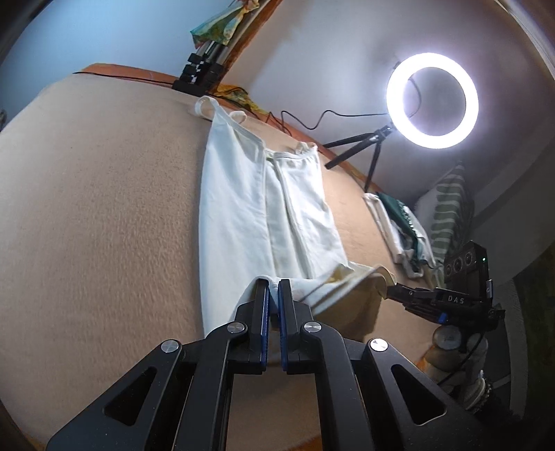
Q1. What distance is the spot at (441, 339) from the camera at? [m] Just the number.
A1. 0.196

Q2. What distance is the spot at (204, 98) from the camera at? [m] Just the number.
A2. 0.308

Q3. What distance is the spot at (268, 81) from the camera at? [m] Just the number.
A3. 0.422

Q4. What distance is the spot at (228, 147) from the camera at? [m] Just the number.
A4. 0.285

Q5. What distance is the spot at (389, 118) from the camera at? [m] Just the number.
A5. 0.525

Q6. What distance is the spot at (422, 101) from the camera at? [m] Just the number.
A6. 0.372

